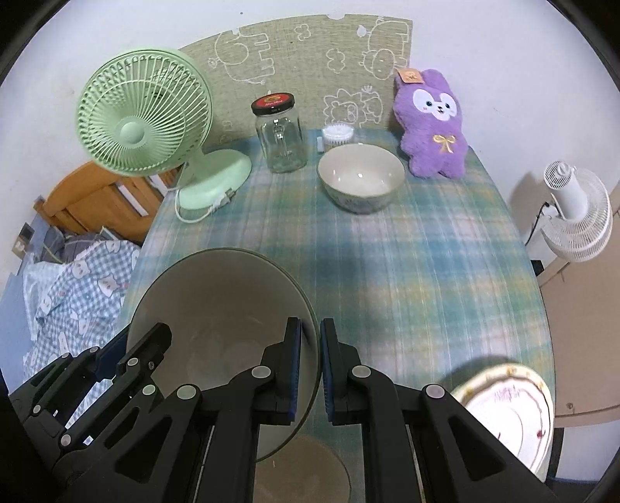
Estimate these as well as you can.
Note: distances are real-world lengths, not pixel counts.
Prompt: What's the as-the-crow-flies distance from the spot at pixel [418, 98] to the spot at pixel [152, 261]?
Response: 55.2 cm.

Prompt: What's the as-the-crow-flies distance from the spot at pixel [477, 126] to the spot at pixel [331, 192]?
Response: 44.9 cm.

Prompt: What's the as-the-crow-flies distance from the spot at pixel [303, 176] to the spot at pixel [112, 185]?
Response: 65.2 cm.

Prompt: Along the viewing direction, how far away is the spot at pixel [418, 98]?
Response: 30.9 cm.

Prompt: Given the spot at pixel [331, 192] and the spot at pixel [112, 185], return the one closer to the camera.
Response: The spot at pixel [331, 192].

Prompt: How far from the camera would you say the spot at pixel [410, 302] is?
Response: 27.8 cm.

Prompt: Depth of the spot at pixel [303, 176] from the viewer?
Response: 41.4 cm.

